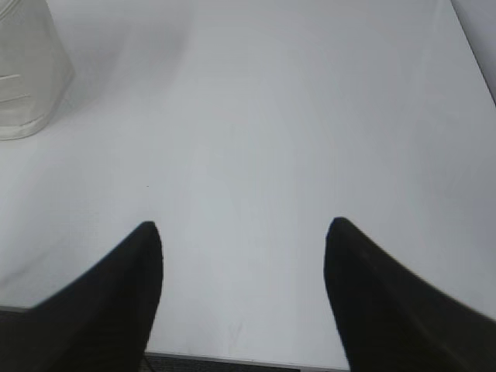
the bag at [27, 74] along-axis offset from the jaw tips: 29.3 cm
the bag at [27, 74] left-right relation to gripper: Left
